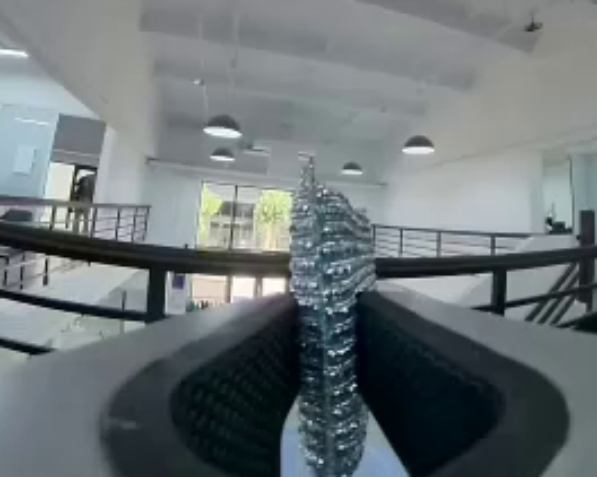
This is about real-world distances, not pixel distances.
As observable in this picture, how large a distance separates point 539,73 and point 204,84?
5.618 meters

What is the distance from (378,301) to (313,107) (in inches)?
259.73

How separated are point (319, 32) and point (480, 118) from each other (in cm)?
313.2

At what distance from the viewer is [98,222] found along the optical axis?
489.7 centimetres

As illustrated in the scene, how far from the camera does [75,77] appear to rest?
2.908m

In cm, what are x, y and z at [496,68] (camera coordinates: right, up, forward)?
(334.4, 265.6, 465.9)

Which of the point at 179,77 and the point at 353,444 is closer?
the point at 353,444

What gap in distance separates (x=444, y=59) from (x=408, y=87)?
0.888 metres

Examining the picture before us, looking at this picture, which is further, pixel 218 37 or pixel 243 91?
pixel 243 91

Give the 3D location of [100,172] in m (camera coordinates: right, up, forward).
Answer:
(-3.189, 0.894, 5.085)

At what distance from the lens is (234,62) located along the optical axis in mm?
4657

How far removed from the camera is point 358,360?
113 millimetres

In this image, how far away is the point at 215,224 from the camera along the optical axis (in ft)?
24.563

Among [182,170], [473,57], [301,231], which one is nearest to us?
[301,231]

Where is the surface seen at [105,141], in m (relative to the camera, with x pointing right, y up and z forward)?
(-3.143, 1.398, 4.999)

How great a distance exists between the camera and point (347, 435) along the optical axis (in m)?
0.118

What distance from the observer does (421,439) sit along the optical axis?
91 mm

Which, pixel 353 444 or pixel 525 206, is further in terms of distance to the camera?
pixel 525 206

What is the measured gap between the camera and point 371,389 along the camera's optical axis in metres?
0.114

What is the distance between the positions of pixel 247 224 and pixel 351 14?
5.037 meters

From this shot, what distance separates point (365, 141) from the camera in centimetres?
745.7

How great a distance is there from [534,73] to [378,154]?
395.5cm

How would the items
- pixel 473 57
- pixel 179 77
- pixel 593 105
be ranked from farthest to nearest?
pixel 179 77 → pixel 473 57 → pixel 593 105
